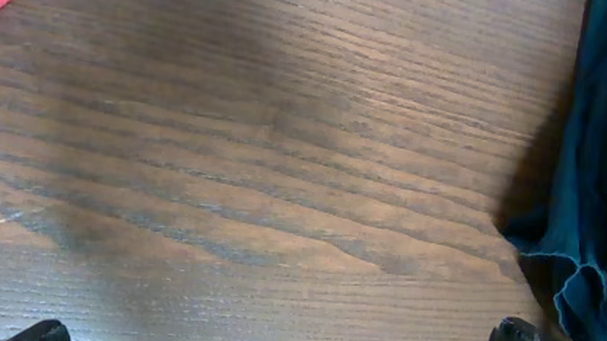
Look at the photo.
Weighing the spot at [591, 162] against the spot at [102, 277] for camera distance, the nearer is the spot at [102, 277].
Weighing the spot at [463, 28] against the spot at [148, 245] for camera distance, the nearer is the spot at [148, 245].
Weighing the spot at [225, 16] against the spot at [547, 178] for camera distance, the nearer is the spot at [225, 16].
